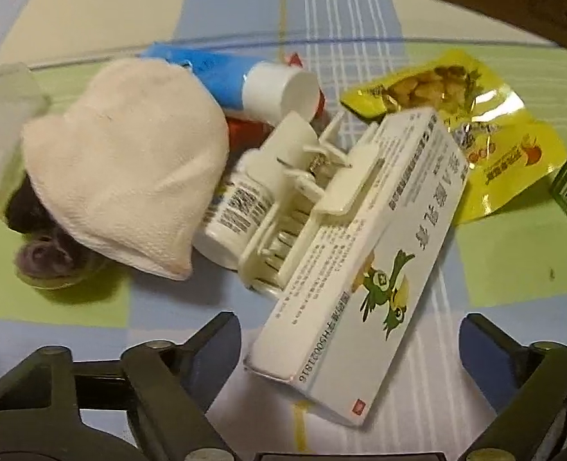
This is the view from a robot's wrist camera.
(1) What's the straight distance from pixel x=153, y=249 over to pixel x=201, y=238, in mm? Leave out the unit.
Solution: 29
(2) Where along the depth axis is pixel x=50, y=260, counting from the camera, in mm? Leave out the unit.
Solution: 179
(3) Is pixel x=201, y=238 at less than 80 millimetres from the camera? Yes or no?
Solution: no
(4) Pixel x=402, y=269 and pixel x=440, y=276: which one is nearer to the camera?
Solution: pixel x=402, y=269
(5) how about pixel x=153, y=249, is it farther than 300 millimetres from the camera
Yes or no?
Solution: no
